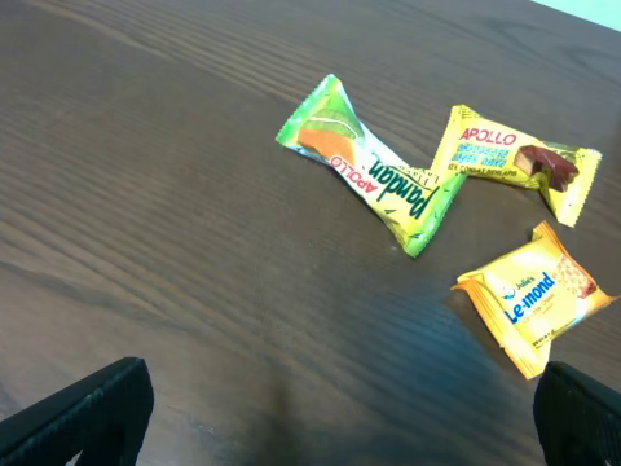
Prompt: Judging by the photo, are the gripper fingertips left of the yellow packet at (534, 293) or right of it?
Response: left

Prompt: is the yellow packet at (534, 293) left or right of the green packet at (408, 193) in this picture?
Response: right

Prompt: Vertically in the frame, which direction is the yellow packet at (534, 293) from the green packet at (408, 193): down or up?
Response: down

